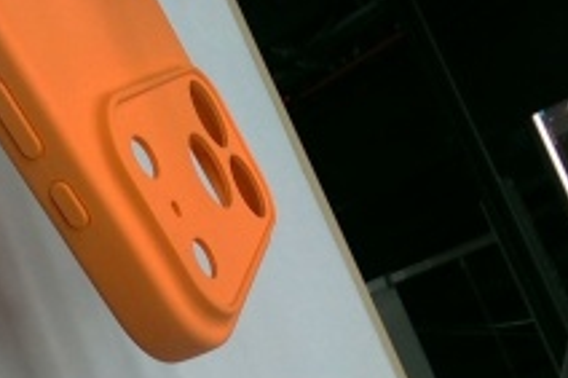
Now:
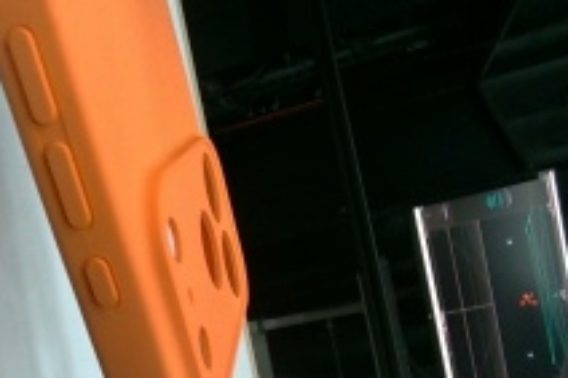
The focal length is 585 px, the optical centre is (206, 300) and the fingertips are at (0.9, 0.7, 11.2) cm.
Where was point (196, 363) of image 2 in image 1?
[189, 269]
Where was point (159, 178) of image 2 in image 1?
[113, 99]
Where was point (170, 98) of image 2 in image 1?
[137, 31]
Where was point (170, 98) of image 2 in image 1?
[137, 31]
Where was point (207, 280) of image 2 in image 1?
[208, 197]
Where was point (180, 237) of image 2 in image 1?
[156, 155]
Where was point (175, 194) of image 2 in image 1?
[143, 115]
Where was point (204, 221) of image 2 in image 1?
[198, 143]
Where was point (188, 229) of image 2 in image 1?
[169, 148]
